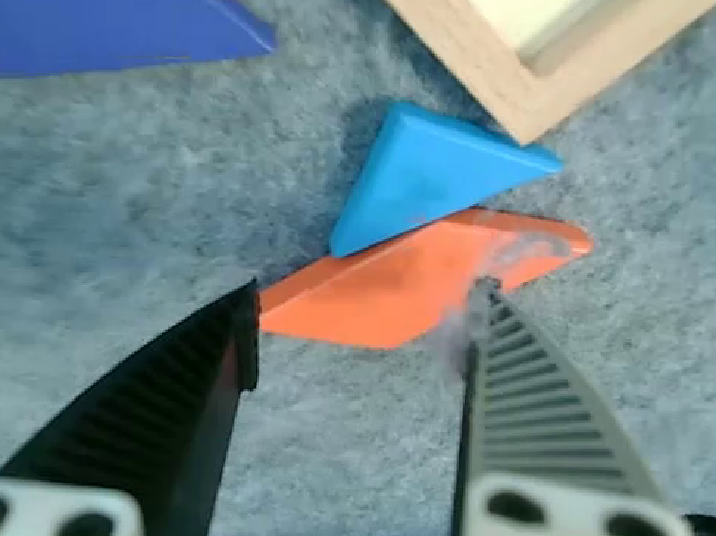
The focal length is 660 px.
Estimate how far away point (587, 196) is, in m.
0.142
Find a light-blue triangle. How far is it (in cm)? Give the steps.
Location: (434, 171)
Endpoints: (404, 103), (448, 215)
Span in pixels = sqrt((448 - 404)^2 + (215 - 103)^2) = 120 px
Real span: about 2.5 cm
Distance = focal length * real span / span in pixels = 660 * 2.5 / 120 = 13.8 cm
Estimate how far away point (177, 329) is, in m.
0.112
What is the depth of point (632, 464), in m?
0.079
